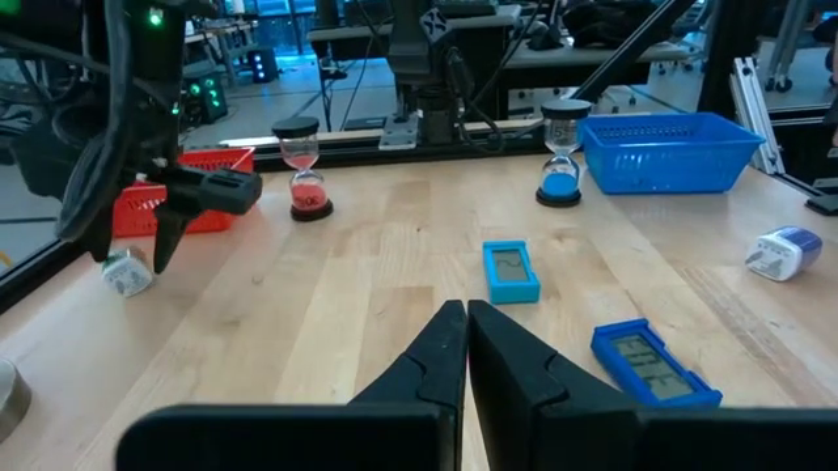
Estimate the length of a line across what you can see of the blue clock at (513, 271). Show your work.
True size ≈ 3.4 cm
Opposite edges: (485, 274), (531, 270)
Size in pixels = √((531 - 485)² + (274 - 270)²) = 46 px
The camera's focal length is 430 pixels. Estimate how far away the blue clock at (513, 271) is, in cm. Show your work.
Distance from the camera = focal length × true size / size in pixels = 430 × 3.4 / 46 = 31.8 cm
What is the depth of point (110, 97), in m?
0.25
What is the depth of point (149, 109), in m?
0.28
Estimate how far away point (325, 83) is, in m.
1.06
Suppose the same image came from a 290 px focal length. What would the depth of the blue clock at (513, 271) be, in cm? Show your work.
Distance from the camera = focal length × true size / size in pixels = 290 × 3.4 / 46 = 21.4 cm
